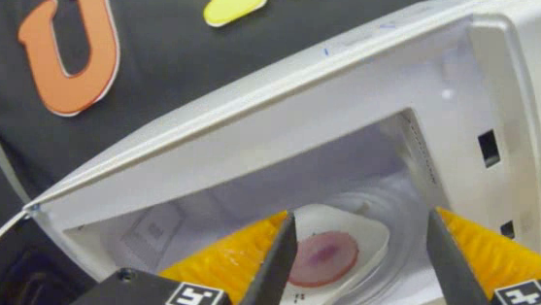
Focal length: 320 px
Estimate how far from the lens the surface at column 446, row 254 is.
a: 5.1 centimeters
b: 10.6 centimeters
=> b: 10.6 centimeters
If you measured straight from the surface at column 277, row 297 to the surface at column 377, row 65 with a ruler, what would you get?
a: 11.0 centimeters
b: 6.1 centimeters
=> a: 11.0 centimeters
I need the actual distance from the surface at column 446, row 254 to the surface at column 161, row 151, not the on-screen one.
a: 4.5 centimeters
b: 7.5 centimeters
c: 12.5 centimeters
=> c: 12.5 centimeters
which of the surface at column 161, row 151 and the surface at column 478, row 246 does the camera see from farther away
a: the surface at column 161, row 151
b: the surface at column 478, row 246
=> a: the surface at column 161, row 151
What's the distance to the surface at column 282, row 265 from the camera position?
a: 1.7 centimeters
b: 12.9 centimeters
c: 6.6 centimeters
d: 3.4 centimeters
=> b: 12.9 centimeters
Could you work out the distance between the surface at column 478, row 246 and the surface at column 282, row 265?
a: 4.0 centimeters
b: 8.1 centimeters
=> b: 8.1 centimeters
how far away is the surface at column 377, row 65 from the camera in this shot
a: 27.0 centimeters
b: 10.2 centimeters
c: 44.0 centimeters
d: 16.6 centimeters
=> b: 10.2 centimeters
